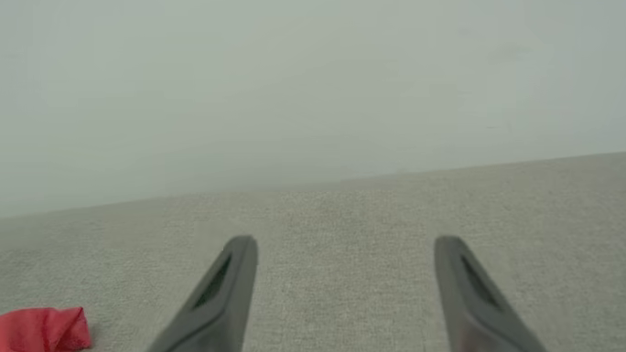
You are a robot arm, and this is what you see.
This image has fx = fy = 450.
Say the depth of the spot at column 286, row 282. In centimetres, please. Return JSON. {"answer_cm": 32.8}
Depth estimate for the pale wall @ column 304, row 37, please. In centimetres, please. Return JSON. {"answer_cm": 58.5}
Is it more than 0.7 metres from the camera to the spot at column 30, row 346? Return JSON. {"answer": false}
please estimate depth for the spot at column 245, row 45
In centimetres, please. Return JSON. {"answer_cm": 59.9}
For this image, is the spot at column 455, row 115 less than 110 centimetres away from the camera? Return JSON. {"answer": true}
